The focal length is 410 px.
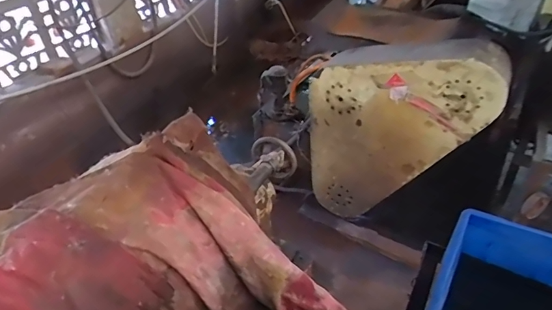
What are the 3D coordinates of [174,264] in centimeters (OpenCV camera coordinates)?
(-13.1, 14.1, 53.3)

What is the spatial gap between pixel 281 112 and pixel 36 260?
191.9cm

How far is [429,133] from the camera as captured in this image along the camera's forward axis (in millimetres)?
1342

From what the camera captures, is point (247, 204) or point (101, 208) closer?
point (101, 208)

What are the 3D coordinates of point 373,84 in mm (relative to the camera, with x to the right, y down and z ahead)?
(316, -226, 1337)

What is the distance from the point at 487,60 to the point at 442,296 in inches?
29.90

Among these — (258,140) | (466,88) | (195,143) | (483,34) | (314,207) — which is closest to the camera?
(195,143)

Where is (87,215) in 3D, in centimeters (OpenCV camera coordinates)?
(-22.4, 7.2, 49.1)

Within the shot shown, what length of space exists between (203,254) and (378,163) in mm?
1043

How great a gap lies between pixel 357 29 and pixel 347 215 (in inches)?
29.99

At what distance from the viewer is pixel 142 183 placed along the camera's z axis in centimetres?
55.0

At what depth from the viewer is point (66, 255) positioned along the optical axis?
17.67 inches

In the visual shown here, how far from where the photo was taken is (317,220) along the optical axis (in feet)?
6.452

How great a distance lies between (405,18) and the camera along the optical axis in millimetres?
1640

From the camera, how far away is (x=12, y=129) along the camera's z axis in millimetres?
2210

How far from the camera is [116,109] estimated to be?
2.526 metres

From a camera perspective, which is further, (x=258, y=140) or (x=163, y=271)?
(x=258, y=140)

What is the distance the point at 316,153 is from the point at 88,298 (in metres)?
1.267

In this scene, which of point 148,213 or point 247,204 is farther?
point 247,204

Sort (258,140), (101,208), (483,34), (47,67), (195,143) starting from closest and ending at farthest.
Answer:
(101,208), (195,143), (258,140), (483,34), (47,67)

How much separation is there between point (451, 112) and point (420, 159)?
204mm

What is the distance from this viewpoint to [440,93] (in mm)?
1262

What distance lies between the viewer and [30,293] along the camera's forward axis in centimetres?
42.2
